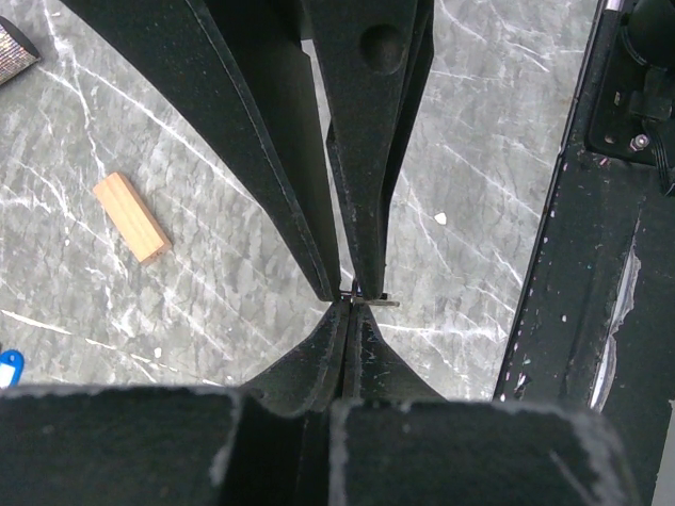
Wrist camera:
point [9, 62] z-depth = 39.9 centimetres
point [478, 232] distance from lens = 34.5 centimetres
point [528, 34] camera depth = 35.9 centimetres
